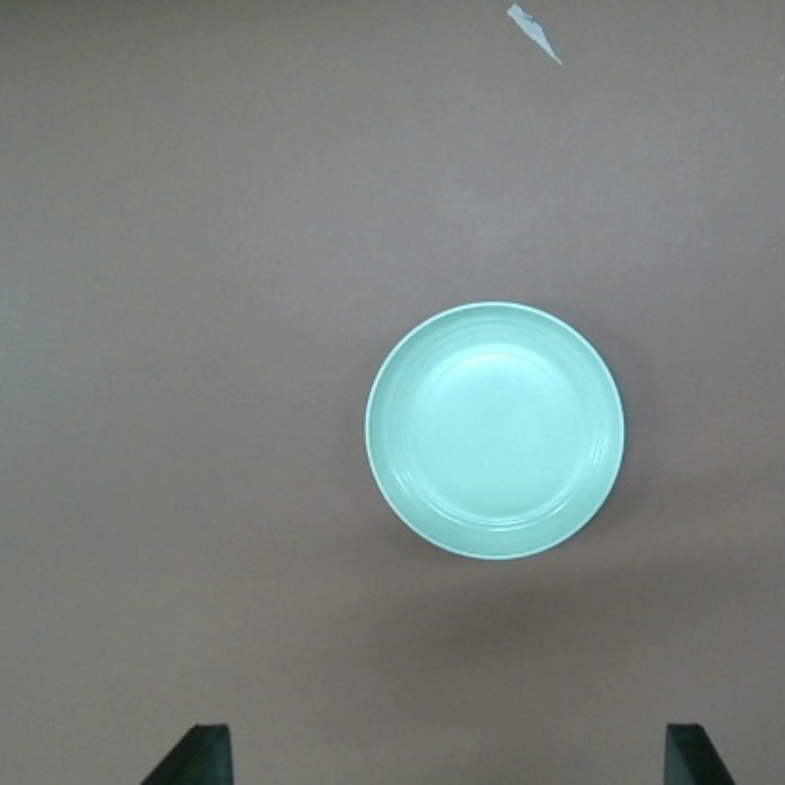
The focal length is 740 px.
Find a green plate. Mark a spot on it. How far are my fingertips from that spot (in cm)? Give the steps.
Where the fingertips would meet: pixel (450, 741), depth ≈ 16.4 cm
Green plate: pixel (495, 431), depth ≈ 58.0 cm
Ahead = object depth - fingertip depth = 58.0 - 16.4 = 41.6 cm
Right of the fingertips ≈ 0.9 cm
Down from the fingertips ≈ -8.7 cm
Total distance = √(ahead² + right² + down²) = √(41.6² + 0.9² + (-8.7)²) = 42.5 cm
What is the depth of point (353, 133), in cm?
55.1
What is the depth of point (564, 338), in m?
0.551
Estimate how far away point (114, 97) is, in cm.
55.4
